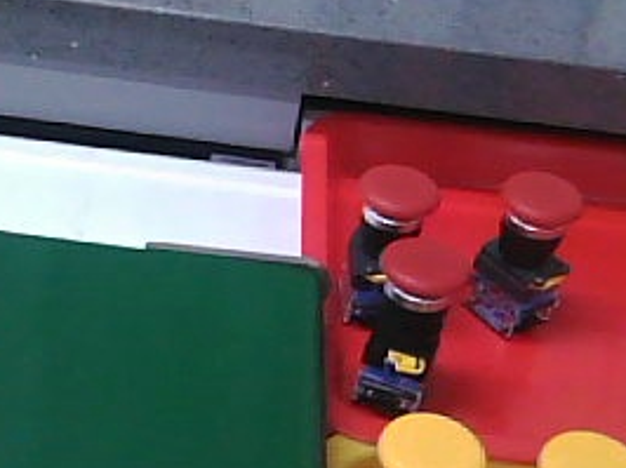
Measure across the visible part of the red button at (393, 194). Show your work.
Actual span: about 3.5 cm
Endpoints: (363, 194), (438, 194)
Span in the image = 438 - 363 = 75 px
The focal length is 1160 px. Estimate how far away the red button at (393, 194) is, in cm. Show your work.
Depth = focal length * actual span / span in the image = 1160 * 3.5 / 75 = 54.1 cm
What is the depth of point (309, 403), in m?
0.433
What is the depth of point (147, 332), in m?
0.454
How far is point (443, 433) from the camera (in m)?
0.415
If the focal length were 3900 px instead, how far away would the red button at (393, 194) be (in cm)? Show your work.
Depth = focal length * actual span / span in the image = 3900 * 3.5 / 75 = 182.0 cm
